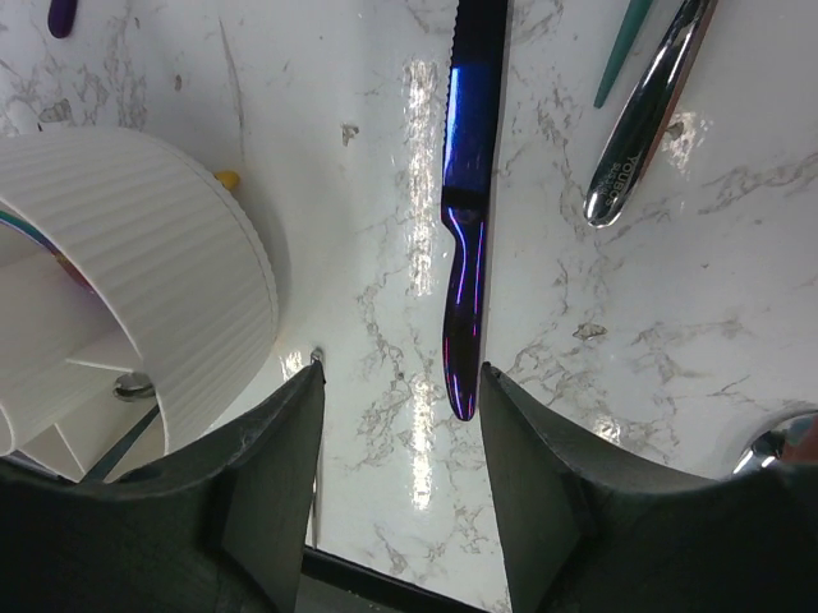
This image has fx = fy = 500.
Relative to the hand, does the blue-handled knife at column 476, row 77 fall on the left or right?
right

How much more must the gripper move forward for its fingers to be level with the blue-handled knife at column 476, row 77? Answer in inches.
3.6

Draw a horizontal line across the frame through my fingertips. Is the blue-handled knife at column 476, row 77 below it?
no

